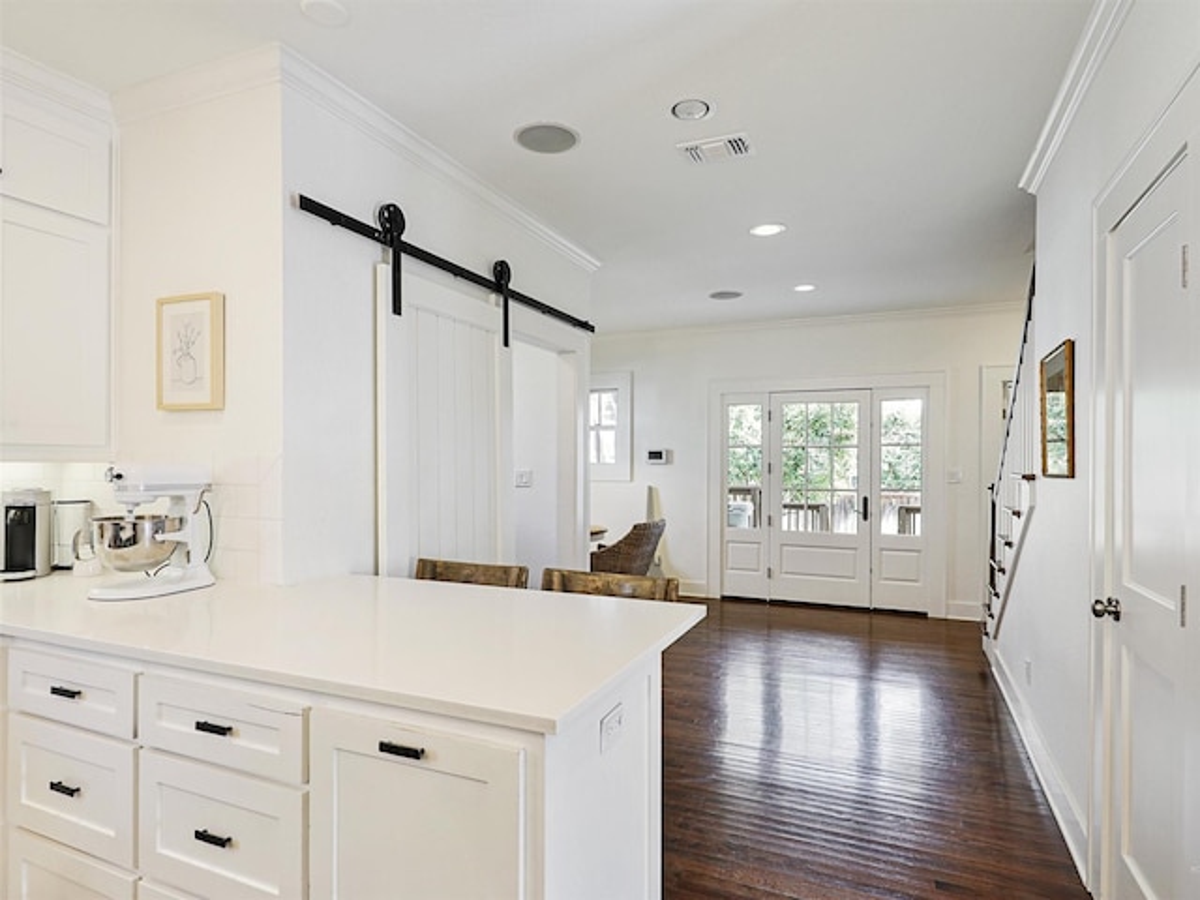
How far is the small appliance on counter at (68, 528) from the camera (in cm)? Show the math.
Edge pixels: (73, 499), (71, 568)
True span ~ 24.7 cm
Apparent span = sqrt((73 - 71)**2 + (568 - 499)**2) = 69 px
Focal length ~ 700 px
Distance from the camera = focal length * true span / apparent span = 700 * 24.7 / 69 = 250.6 cm
